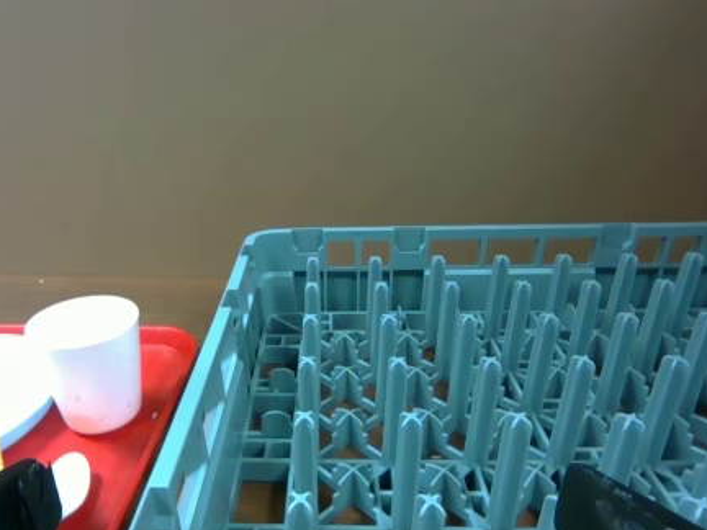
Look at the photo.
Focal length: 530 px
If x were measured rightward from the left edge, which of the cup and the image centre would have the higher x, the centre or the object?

the centre

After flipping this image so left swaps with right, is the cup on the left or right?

right

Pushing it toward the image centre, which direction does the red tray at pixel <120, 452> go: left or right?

right

